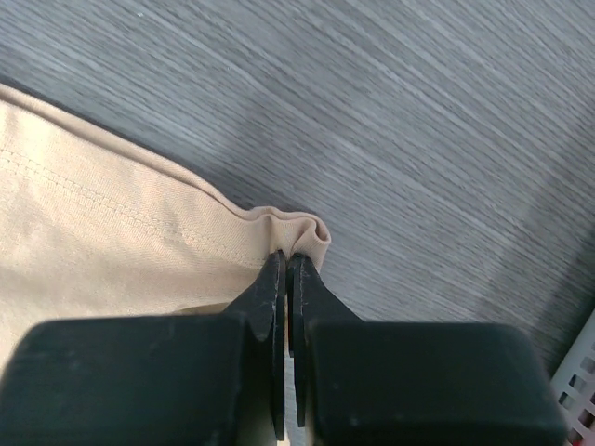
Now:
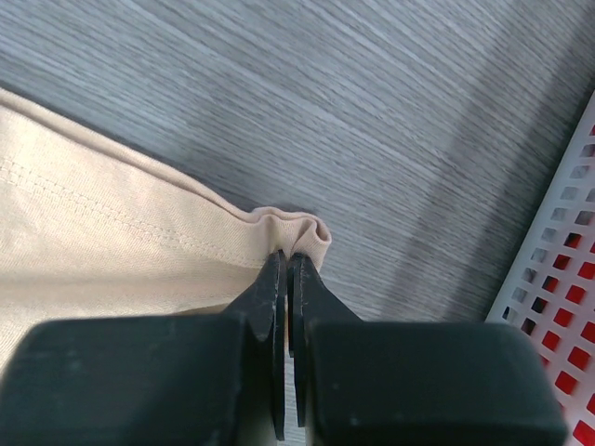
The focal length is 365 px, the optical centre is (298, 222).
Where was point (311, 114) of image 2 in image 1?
[402, 183]
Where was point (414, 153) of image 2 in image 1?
[491, 221]
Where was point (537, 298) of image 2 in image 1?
out of view
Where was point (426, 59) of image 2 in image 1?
[510, 137]
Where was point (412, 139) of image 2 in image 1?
[491, 208]
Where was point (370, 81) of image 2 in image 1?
[457, 155]
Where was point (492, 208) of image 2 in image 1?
[562, 275]
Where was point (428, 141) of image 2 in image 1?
[505, 210]
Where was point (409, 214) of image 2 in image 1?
[482, 276]
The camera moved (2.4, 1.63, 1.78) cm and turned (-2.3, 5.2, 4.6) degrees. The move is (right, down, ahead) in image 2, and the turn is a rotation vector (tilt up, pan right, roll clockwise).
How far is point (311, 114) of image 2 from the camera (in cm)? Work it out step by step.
Same point in image 1: (402, 183)
Lens distortion: small
Without the rotation = (402, 183) rotated by (2.3, -5.2, -4.6) degrees = (364, 162)
Parallax in x = 364 - 311 = 53 px
Pixels from centre = 364 - 298 = 66 px
Depth = (focal length · move right - pixels from centre · move ahead) / parallax = (365 · 2.4 - 66 · 1.78) / 53 = (876 - 117.48) / 53 = 758.52 / 53 = 14.3 cm
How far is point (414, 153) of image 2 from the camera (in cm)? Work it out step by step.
Same point in image 1: (491, 221)
Lens distortion: small
Without the rotation = (491, 221) rotated by (2.3, -5.2, -4.6) degrees = (450, 193)
Parallax in y = 193 - 153 = 40 px
Pixels from centre = 193 - 222 = -29 px
Depth = (focal length · move down - pixels from centre · move ahead) / parallax = (365 · 1.63 - (-29) · 1.78) / 40 = (594.95 - (-51.62)) / 40 = 646.57 / 40 = 16.2 cm
